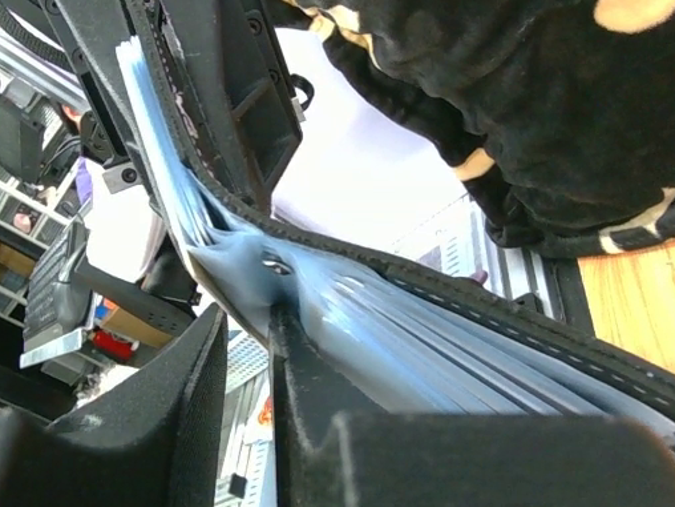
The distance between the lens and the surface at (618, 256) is 21.5 in.
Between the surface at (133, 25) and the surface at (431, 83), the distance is 14.5 in.
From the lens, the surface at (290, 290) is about 4.6 in away.
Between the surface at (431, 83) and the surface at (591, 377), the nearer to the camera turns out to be the surface at (591, 377).
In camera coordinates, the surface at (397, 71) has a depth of 19.5 in.
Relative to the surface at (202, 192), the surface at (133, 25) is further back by 1.9 in.
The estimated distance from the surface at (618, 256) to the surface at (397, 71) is 10.2 in.
